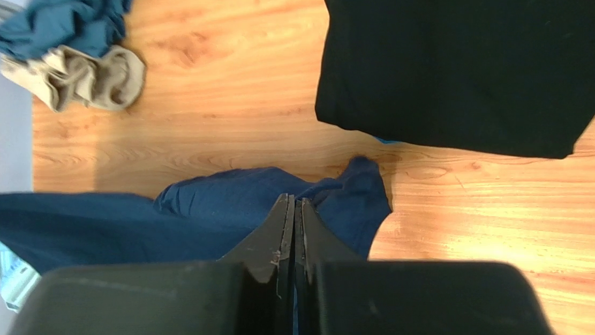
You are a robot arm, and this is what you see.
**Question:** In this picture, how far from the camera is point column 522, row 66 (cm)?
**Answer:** About 28.9cm.

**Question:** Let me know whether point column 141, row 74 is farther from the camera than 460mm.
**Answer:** Yes.

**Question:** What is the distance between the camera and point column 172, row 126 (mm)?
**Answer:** About 567mm.

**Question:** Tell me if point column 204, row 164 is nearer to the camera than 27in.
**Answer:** Yes.

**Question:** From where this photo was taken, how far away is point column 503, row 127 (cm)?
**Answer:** About 30.8cm.

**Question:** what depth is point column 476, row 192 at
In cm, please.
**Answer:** About 38.4cm.

